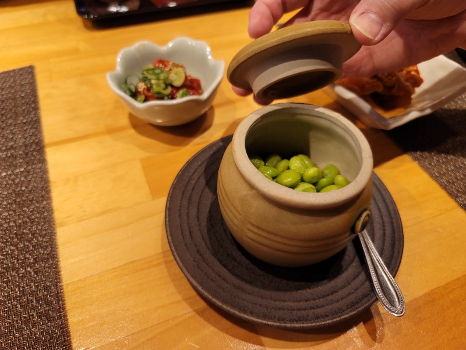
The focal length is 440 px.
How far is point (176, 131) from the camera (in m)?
0.404
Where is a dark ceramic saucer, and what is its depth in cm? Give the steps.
Pixel: (265, 279)
Edge pixels: (165, 225), (371, 290)
Apparent size = √((371 − 165)² + (290 − 225)²) = 216 px
Real size ≈ 13.9 cm
Distance = focal length × real size / apparent size = 440 × 13.9 / 216 = 28.3 cm
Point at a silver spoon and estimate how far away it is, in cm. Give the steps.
Pixel: (379, 272)
Edge pixels: (358, 219), (398, 315)
Apparent size = √((398 − 358)² + (315 − 219)²) = 104 px
Real size ≈ 6.4 cm
Distance = focal length × real size / apparent size = 440 × 6.4 / 104 = 27.1 cm
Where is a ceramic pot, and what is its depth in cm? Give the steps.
Pixel: (282, 206)
Edge pixels: (272, 263), (316, 107)
Apparent size = √((316 − 272)² + (263 − 107)²) = 162 px
Real size ≈ 9.5 cm
Distance = focal length × real size / apparent size = 440 × 9.5 / 162 = 25.8 cm
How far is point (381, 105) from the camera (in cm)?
41.9
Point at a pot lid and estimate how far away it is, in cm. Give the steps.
Pixel: (293, 59)
Edge pixels: (229, 80), (356, 40)
Apparent size = √((356 − 229)² + (80 − 40)²) = 133 px
Real size ≈ 7.9 cm
Distance = focal length × real size / apparent size = 440 × 7.9 / 133 = 26.1 cm
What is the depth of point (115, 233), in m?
0.324
